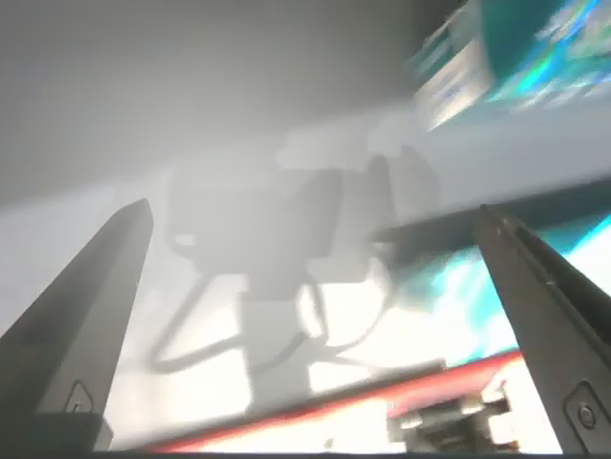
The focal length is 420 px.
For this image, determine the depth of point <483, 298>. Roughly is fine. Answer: Roughly 221 mm.
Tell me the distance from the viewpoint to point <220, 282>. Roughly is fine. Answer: Roughly 211 mm.
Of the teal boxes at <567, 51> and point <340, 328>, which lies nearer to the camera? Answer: The teal boxes at <567, 51>.
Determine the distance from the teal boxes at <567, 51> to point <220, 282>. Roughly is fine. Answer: Roughly 183 mm.
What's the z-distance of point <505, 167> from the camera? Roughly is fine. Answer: Roughly 222 mm.
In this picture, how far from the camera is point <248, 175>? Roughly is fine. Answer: Roughly 213 mm.
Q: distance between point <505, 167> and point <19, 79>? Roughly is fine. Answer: Roughly 254 mm.
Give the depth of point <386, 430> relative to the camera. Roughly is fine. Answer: Roughly 226 mm.
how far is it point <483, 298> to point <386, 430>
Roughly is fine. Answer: Roughly 87 mm.
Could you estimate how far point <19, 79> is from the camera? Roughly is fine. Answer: Roughly 205 mm.
